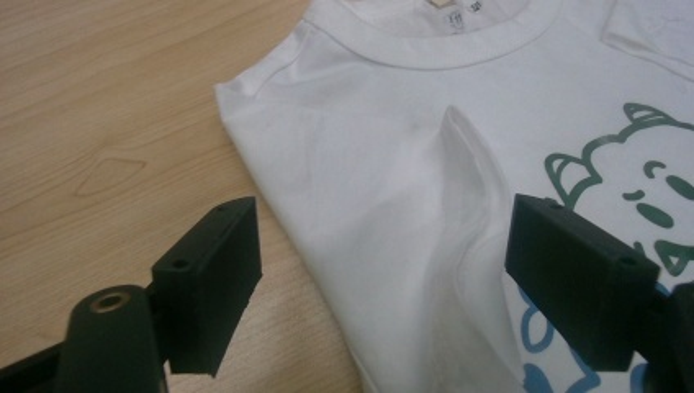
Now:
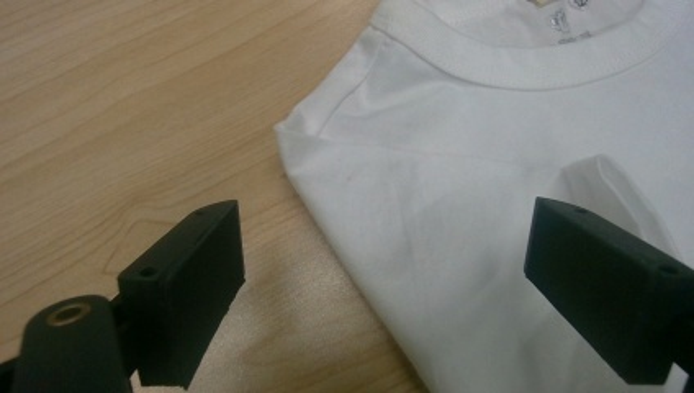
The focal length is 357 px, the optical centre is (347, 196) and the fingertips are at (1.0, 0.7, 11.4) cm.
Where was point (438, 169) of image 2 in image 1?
[341, 123]
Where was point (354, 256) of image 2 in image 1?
[265, 179]
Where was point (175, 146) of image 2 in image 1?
[142, 105]
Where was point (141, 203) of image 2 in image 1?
[110, 146]
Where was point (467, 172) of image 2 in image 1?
[364, 126]
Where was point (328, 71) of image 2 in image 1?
[268, 52]
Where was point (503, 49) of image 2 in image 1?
[404, 39]
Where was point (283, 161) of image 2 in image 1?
[220, 111]
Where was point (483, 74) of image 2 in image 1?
[388, 57]
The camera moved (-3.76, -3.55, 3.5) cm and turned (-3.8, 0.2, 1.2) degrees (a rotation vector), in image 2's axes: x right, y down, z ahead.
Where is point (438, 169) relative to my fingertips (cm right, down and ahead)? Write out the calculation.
Same point in image 1: (341, 123)
Lens distortion: small
Without the rotation = (341, 123) rotated by (3.8, -0.2, -1.2) degrees = (338, 98)
Shift in x = 338 - 438 = -100 px
Pixels from centre = 338 - 347 = -9 px
Depth = (focal length × move right - pixels from centre × move ahead) / shift = (357 × (-3.76) - (-9) × 3.5) / (-100) = (-1342.32 - (-31.5)) / (-100) = -1310.82 / (-100) = 13.1 cm
Right of the camera = (x - centre x) × depth / focal length = (438 - 347) × 13.1 / 357 = 3.3 cm
Down from the camera = (y - centre y) × depth / focal length = (169 - 196) × 13.1 / 357 = -1.0 cm
Offset = (right, down, depth) - fingertips = (3.3, -1.0, 13.1) - (1.0, 0.7, 11.4) = (2.3, -1.7, 1.7) cm
If I closed now, would that point be between the fingertips? no
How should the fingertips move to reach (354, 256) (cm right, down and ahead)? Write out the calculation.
Same point in image 1: (265, 179)
Lens distortion: small
Without the rotation = (265, 179) rotated by (3.8, -0.2, -1.2) degrees = (263, 157)
Shift in y = 157 - 256 = -99 px
Pixels from centre = 157 - 196 = -39 px
Depth = (focal length × move down - pixels from centre × move ahead) / shift = (357 × (-3.55) - (-39) × 3.5) / (-99) = (-1267.35 - (-136.5)) / (-99) = -1130.85 / (-99) = 11.4 cm
Right of the camera = (x - centre x) × depth / focal length = (354 - 347) × 11.4 / 357 = 0.2 cm
Down from the camera = (y - centre y) × depth / focal length = (256 - 196) × 11.4 / 357 = 1.9 cm
Offset = (right, down, depth) - fingertips = (0.2, 1.9, 11.4) - (1.0, 0.7, 11.4) = (-0.8, 1.2, 0.0) cm
If I closed now, would that point be between the fingertips? maybe
